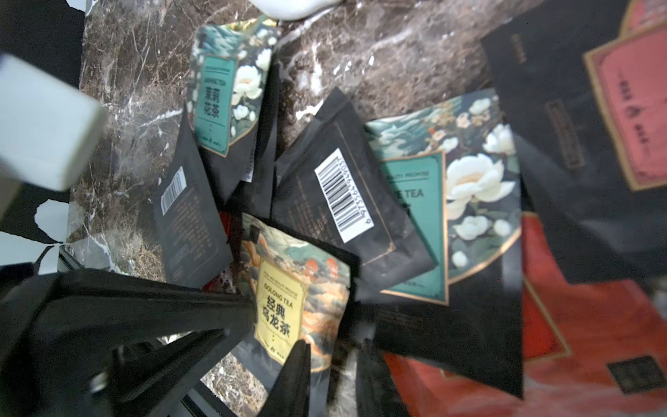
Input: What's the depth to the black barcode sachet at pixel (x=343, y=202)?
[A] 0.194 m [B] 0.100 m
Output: B
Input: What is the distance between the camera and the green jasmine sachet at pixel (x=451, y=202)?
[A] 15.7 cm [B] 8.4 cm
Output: B
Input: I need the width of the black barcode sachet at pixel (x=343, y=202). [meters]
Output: 0.015 m.
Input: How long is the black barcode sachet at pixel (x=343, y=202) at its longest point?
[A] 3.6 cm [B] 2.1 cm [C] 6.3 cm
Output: A
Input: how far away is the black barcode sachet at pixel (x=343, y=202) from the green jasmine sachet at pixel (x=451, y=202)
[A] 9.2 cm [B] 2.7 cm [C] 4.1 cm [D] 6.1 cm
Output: C
